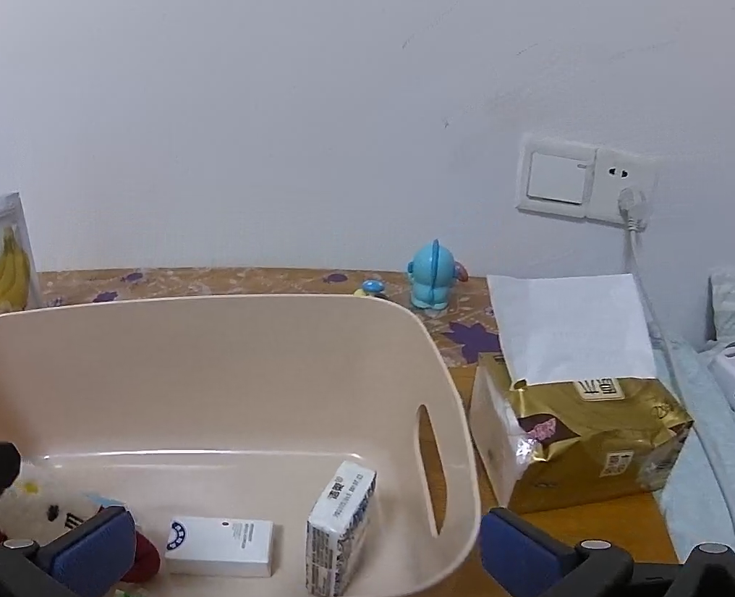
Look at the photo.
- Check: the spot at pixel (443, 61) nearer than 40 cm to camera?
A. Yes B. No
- B
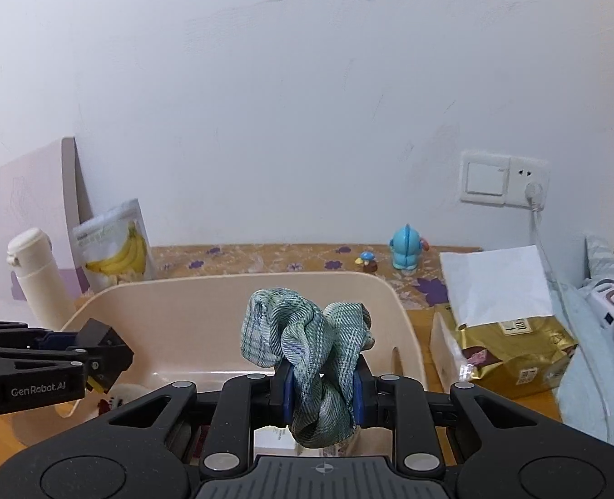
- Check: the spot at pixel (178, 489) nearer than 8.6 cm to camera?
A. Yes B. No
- A
